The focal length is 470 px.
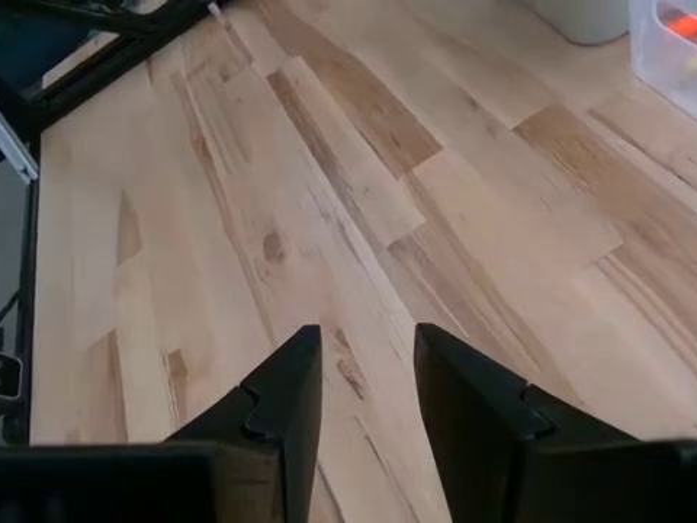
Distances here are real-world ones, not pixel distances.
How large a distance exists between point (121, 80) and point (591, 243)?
24.90 inches

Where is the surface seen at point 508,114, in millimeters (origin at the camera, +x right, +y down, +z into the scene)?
(119, -110, 356)

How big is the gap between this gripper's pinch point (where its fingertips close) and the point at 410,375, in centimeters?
18.3

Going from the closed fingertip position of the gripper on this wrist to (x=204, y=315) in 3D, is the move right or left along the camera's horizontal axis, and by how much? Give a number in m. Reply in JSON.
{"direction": "left", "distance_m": 0.120}

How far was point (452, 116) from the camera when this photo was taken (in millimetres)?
376

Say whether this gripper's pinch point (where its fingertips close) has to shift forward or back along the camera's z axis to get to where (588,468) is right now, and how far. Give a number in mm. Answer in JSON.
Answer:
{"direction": "back", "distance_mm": 63}

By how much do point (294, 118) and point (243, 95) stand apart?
0.307ft

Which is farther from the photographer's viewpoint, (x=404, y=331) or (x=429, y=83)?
(x=429, y=83)

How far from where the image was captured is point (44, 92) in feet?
2.208

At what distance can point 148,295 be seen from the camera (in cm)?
40.2

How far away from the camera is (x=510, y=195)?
32.0 centimetres

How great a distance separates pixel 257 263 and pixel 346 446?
0.161 metres

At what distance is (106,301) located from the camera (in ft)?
1.378

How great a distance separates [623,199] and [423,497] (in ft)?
0.687

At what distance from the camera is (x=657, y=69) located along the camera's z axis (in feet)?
1.011

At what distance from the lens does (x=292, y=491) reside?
0.225ft

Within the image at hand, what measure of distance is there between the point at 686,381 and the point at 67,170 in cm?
64.1

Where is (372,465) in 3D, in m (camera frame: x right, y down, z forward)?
(0.013, 0.115, 0.265)

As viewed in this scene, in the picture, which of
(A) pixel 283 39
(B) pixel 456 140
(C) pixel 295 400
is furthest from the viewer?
(A) pixel 283 39

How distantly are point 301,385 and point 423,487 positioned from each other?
20.8 cm

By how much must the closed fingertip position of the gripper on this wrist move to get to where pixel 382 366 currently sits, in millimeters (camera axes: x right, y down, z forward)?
(15, 46, 183)

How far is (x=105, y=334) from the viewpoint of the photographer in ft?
1.309

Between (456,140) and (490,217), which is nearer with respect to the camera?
(490,217)

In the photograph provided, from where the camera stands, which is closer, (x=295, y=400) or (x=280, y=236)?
(x=295, y=400)

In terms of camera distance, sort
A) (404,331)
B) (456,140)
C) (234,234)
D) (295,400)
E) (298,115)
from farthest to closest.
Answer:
(298,115), (234,234), (456,140), (404,331), (295,400)

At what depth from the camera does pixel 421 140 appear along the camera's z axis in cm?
37.5

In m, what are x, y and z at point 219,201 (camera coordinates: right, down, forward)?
(-0.119, -0.056, 0.430)
